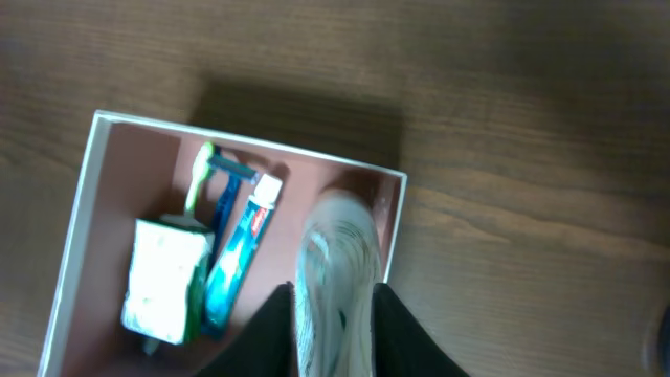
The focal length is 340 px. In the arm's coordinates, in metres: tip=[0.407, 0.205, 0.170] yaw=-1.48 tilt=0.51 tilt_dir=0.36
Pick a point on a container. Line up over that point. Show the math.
Container: pixel (89, 209)
Spot straight below the gripper: (364, 244)
Gap right in the image ≈ -0.163 m
Gap up in the image ≈ 0.026 m
Image right, in the arm's axes = (cos(yaw), sin(yaw)) = (cos(-1.48), sin(-1.48)) = (0.091, -0.996)
Image up, in the arm's axes = (-sin(yaw), cos(yaw)) = (0.996, 0.091)
Move = gap right * image right + gap up * image up = -0.163 * (0.091, -0.996) + 0.026 * (0.996, 0.091) = (0.011, 0.165) m
New position = tip + move = (0.407, 0.205) + (0.011, 0.165) = (0.418, 0.370) m
Distance to move = sqrt(0.011^2 + 0.165^2) = 0.165 m
Lined up before the move (within 0.02 m)? 0.165 >= 0.02, so no
